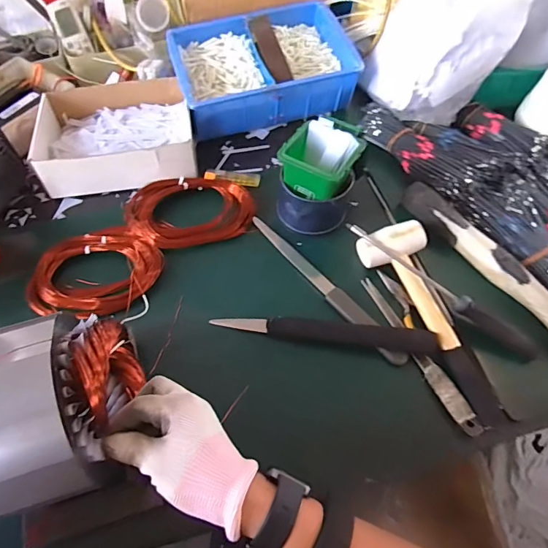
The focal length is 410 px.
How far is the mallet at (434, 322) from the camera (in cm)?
49.5
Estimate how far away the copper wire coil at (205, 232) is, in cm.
60.9
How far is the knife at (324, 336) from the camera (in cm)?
50.6
